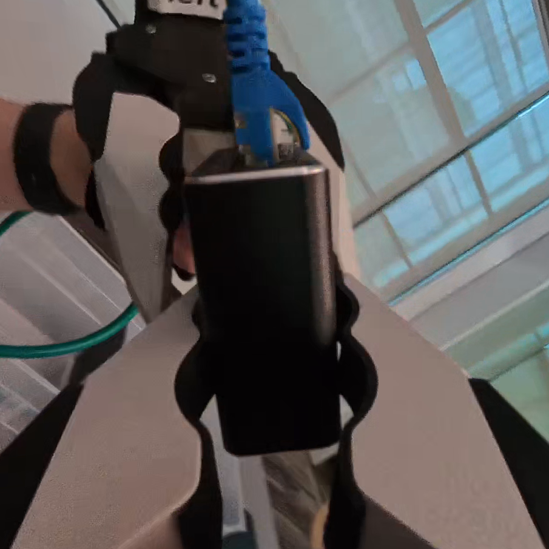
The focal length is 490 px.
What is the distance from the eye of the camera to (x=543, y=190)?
11.694 feet

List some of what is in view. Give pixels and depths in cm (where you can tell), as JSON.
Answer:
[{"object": "blue cord", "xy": [255, 111]}, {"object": "black switch", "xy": [262, 306], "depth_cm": 9.8}]

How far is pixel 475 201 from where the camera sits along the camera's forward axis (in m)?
3.505

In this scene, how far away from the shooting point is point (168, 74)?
202 mm

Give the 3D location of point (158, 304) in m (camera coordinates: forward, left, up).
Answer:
(0.138, 0.032, -0.010)

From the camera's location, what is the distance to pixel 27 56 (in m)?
2.538

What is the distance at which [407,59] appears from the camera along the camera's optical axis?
2.995 meters

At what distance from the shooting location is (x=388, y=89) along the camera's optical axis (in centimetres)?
304.7

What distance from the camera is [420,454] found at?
7.6 cm

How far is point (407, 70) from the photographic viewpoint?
302.2 centimetres
